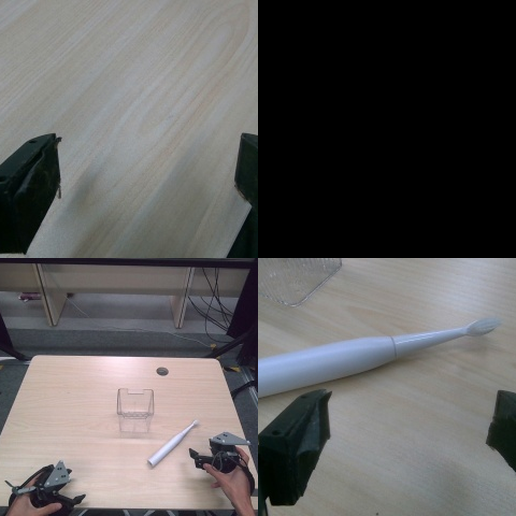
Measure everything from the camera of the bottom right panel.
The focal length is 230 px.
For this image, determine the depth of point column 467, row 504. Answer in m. 0.125 metres.
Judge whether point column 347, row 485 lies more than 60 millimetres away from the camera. yep
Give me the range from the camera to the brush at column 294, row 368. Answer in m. About 0.156 metres.
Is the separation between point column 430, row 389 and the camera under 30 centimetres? yep
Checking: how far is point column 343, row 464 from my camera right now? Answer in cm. It's about 13.9 centimetres away.
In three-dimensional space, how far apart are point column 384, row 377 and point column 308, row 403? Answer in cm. It's about 9.3 centimetres.
